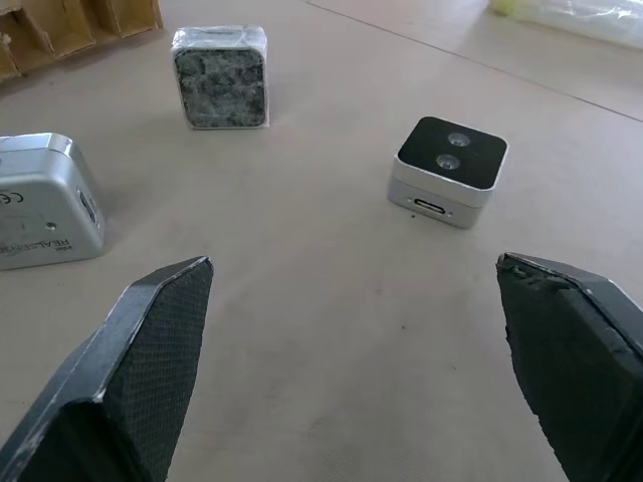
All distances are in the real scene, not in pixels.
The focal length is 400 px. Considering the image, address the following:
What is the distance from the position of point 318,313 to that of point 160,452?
75 mm

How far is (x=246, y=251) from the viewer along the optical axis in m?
0.152

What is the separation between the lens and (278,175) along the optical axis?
18.3cm

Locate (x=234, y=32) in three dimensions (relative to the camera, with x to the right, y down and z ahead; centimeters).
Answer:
(-3.8, -9.7, 18.4)

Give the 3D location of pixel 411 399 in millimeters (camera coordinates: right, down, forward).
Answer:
(28, 47, 116)

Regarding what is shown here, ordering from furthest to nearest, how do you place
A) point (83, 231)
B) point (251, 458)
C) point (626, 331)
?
point (83, 231), point (251, 458), point (626, 331)

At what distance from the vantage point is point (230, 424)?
0.354ft

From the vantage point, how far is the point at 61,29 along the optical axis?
0.228 metres

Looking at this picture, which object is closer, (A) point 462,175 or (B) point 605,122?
(A) point 462,175

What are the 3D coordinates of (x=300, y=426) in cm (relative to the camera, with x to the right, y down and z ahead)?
(-0.4, 5.2, 11.0)

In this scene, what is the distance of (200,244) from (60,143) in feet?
0.190

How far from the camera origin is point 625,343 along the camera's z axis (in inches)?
2.35

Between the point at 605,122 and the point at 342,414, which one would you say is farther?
the point at 605,122

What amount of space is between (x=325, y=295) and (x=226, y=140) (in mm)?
103

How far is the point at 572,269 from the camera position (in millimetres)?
80

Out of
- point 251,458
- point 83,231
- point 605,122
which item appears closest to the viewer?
point 251,458

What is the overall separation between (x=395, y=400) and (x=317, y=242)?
2.59 inches

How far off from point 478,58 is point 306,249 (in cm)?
21.8

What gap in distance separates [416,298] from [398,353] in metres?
0.023

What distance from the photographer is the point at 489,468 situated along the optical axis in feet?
0.325

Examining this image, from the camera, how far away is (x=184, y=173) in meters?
0.181

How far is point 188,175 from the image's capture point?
0.180 m

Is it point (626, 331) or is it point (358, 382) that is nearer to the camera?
point (626, 331)
